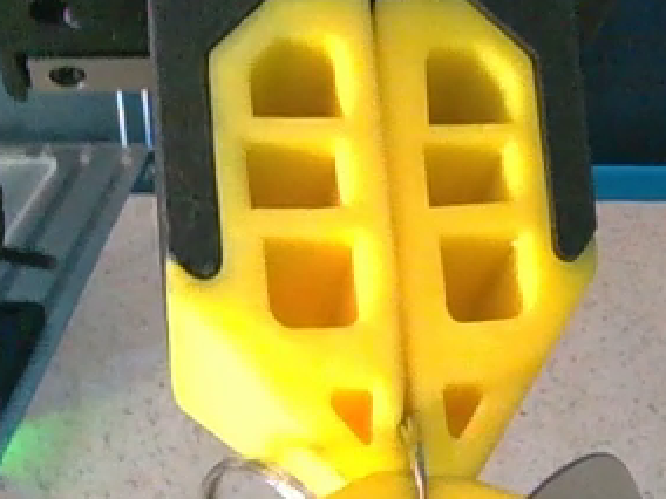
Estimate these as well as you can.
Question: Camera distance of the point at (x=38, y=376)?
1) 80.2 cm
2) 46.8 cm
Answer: 2)

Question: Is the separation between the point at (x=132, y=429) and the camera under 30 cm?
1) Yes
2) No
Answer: 2)

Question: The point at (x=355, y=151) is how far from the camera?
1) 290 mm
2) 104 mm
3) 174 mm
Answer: 2)

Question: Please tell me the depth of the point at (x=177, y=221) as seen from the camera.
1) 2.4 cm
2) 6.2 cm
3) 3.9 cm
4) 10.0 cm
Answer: 4)

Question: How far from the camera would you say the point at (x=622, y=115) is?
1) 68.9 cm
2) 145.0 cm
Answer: 1)

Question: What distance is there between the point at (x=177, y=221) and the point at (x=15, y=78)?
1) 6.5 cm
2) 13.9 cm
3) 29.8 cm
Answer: 1)

